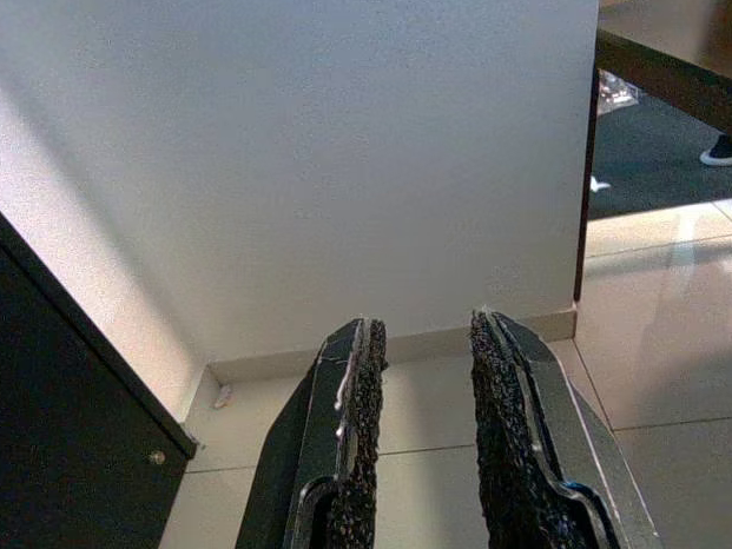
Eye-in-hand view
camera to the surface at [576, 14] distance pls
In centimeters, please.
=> Roughly 74.1 cm.
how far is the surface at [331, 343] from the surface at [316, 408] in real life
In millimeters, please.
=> Roughly 20 mm.
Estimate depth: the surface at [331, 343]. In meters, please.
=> Roughly 0.095 m.
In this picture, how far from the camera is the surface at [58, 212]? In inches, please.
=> Roughly 33.3 in.
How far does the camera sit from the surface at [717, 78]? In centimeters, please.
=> Roughly 56.4 cm.
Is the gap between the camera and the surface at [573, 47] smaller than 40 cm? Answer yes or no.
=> No.
